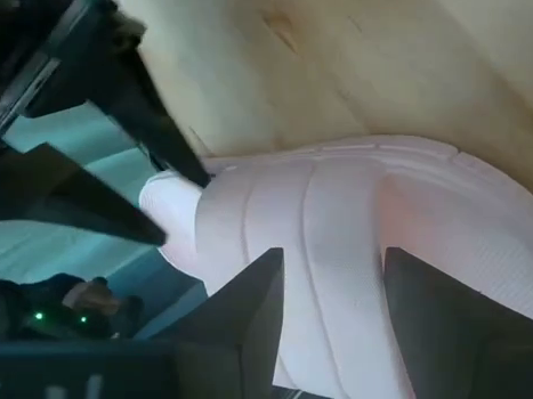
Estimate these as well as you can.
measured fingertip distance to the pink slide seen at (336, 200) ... 26 millimetres
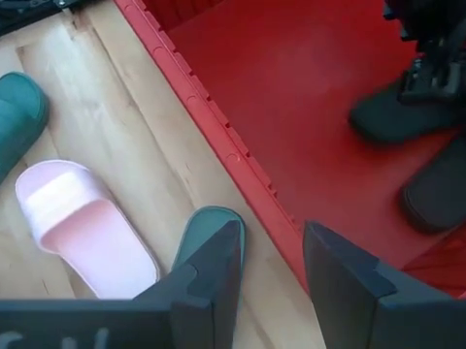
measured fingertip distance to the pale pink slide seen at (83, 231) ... 365 millimetres
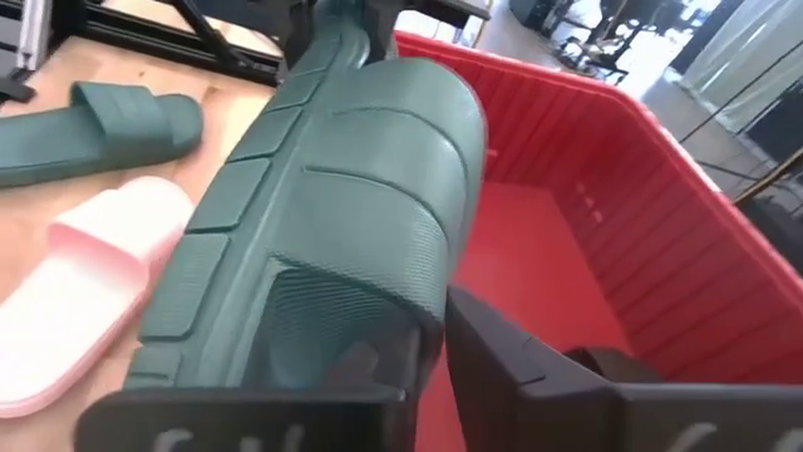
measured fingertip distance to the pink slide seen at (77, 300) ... 369 millimetres
